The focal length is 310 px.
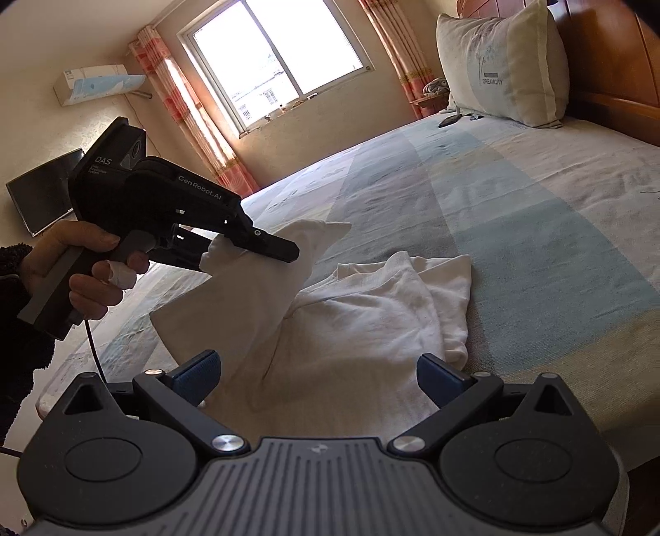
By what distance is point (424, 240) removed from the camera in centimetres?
40.6

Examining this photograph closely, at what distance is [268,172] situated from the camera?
2.750 meters

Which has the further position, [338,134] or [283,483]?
[338,134]

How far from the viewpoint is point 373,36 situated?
1884mm

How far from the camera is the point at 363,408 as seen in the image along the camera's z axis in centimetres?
23.4

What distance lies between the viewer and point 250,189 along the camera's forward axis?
2651 mm

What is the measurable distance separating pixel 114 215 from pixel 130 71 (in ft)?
10.901

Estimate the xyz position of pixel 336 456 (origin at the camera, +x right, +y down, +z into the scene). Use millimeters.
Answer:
(3, 34, 55)

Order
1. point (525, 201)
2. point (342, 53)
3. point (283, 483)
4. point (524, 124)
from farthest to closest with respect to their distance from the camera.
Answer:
point (342, 53) → point (524, 124) → point (525, 201) → point (283, 483)

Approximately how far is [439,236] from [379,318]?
0.172 m

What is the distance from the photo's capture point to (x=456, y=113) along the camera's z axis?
1.109 meters

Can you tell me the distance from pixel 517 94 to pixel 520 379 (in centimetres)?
74.2

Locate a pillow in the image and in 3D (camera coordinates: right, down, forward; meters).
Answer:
(498, 66), at (0.465, -0.567, 0.549)

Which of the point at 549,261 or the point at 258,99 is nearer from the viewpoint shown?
the point at 549,261

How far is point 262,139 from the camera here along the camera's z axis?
8.482ft

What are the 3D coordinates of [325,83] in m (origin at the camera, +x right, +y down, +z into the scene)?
(0.043, -1.720, 2.239)

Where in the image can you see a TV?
(41, 194)

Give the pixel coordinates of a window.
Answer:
(280,62)

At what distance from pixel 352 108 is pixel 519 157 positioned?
7.200 feet

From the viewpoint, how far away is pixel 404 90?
6.878ft
